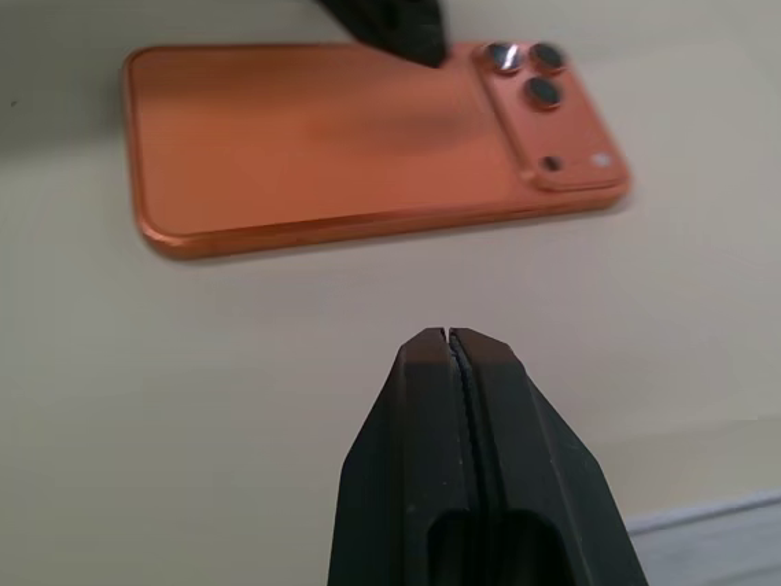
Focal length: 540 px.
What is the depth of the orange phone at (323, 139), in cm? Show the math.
Real span ≈ 18.7 cm
Endpoints: (129, 157), (598, 114)
Span in pixels = √((598 − 129)² + (157 − 114)²) = 471 px
Distance from the camera = focal length × real span ÷ span in pixels = 540 × 18.7 ÷ 471 = 21.4 cm
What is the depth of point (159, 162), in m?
0.179
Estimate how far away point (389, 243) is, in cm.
18.9
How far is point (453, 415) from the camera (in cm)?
6.9
